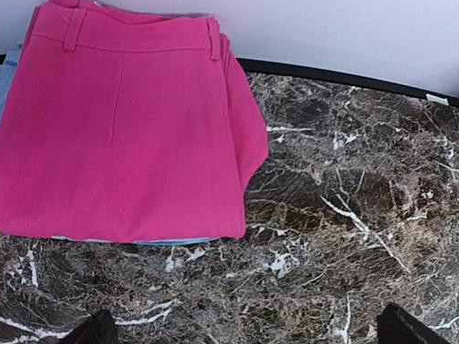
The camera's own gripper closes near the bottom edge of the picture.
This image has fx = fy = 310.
Question: What's the sideways correction so the jaws line up with the blue cloth @ (x=0, y=77)? Measure in mm. Roughly is fine.
Answer: left: 273

Question: gripper has to go left to reach the magenta-pink cloth @ (x=131, y=139)?
Answer: yes

Question: What forward advance puts the fingertips level with the magenta-pink cloth @ (x=131, y=139)? Measure in mm. Roughly is fine. Digits only.
Answer: 187

Question: Measured only along the gripper's pointing direction, how far away from the fingertips is the blue cloth @ (x=0, y=77)? Measure in mm. Roughly is fine. Digits only.
Answer: 218

